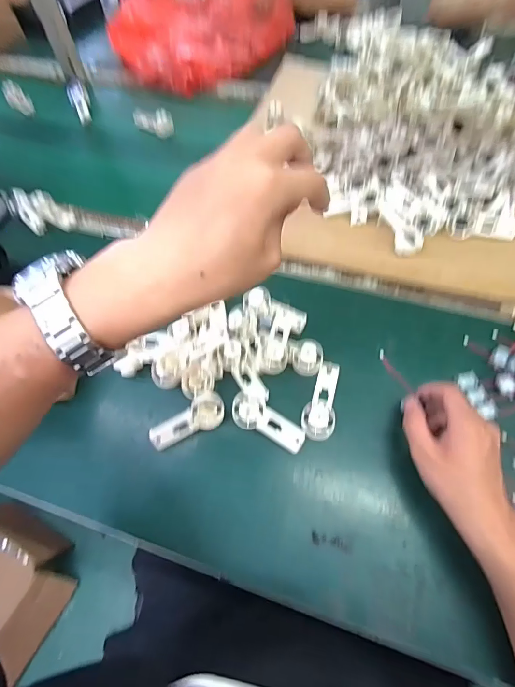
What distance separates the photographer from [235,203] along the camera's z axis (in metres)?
0.214

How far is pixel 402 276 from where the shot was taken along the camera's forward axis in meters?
0.536

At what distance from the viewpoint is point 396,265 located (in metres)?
0.542

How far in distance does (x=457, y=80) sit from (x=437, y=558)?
798 mm

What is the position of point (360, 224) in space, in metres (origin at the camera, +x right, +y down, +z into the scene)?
(0.164, -0.189, 0.590)

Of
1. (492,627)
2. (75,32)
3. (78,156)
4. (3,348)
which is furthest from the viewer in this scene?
(75,32)

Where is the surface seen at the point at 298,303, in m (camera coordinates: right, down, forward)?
(0.060, -0.059, 0.544)

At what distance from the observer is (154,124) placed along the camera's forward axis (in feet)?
2.582

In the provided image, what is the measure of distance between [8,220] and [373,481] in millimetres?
728

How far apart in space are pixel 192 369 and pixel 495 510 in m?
0.351

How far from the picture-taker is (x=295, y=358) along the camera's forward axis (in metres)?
0.483

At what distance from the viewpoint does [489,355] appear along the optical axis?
0.477 meters

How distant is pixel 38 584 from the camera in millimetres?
928

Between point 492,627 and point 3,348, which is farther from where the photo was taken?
point 492,627

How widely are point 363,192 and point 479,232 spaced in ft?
0.598

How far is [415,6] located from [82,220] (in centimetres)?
143.7

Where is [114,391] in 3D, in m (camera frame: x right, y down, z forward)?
(-0.195, 0.065, 0.502)

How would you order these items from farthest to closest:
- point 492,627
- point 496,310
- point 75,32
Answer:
point 75,32, point 496,310, point 492,627

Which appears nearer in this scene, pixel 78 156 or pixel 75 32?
pixel 78 156

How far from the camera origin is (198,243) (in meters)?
0.215

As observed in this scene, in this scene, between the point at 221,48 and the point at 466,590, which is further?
the point at 221,48

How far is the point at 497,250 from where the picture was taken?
54.0 centimetres

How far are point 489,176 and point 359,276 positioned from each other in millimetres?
252
